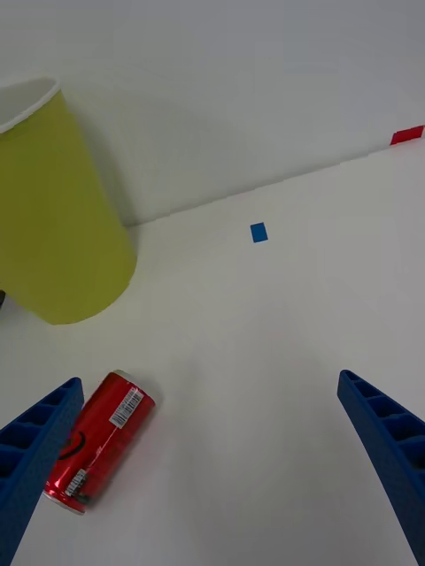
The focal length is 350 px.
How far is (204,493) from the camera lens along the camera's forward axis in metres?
0.268

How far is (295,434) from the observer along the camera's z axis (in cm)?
28.0

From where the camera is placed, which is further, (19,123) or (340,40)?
(340,40)

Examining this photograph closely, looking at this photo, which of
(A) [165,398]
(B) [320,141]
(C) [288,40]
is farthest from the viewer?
(B) [320,141]

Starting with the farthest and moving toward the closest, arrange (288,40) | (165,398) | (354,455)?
(288,40)
(165,398)
(354,455)

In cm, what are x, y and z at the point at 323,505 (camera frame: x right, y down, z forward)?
(8.1, 15.5, 24.3)

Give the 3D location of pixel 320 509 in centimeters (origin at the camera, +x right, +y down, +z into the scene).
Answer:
(7.8, 15.8, 24.2)

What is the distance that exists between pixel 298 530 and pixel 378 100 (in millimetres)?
505

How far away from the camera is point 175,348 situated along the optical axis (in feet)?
1.213

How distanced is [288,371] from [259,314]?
7.4cm

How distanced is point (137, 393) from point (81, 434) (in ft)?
0.178

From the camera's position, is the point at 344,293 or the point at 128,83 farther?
the point at 128,83

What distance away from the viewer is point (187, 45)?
39.2 cm

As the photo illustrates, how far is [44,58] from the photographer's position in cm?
38.5

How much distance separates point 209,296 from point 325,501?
0.230m

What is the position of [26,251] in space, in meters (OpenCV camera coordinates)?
(-0.179, -0.033, 0.340)

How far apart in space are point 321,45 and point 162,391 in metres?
0.435

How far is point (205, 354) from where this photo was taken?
13.95 inches

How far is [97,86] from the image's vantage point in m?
0.410

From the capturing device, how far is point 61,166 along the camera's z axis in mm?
324

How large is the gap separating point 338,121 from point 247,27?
0.175 m

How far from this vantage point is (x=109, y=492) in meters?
0.288
